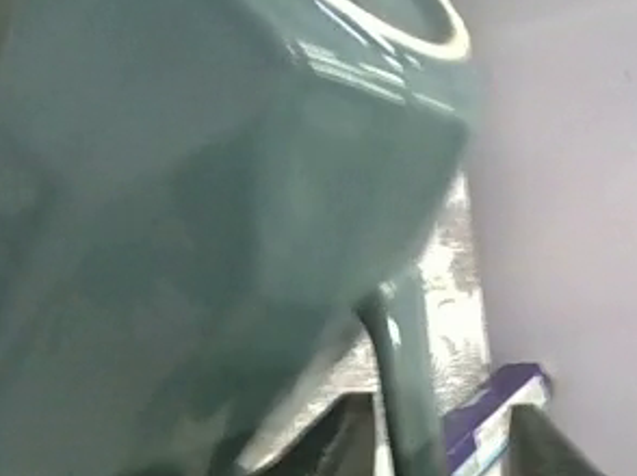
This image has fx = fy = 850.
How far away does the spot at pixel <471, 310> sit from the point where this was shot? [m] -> 0.770 metres
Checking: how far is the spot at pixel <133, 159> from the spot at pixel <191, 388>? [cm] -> 3.4 centimetres
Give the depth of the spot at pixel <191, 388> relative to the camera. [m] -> 0.121 metres
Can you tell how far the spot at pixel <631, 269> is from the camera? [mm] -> 729 millimetres
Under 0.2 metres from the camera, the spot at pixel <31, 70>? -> yes
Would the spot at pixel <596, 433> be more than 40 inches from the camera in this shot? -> no
